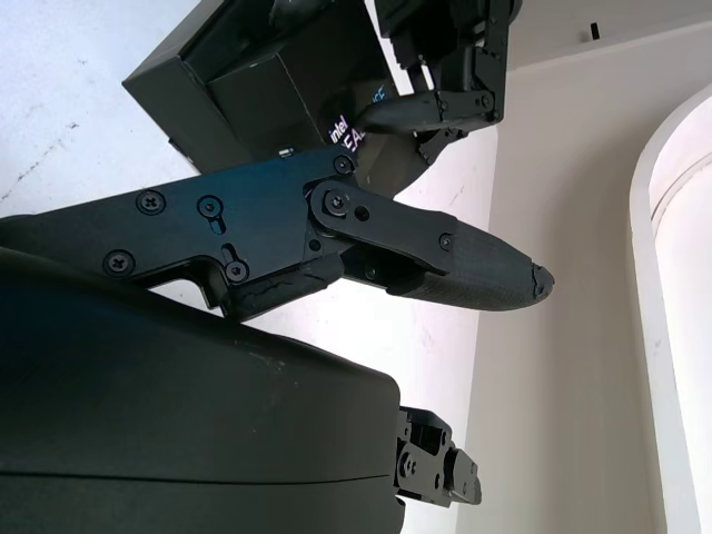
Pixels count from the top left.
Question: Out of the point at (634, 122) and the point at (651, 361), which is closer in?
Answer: point at (651, 361)

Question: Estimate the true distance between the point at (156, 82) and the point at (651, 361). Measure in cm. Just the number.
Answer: 63.6

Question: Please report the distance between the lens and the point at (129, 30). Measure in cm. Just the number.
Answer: 19.1

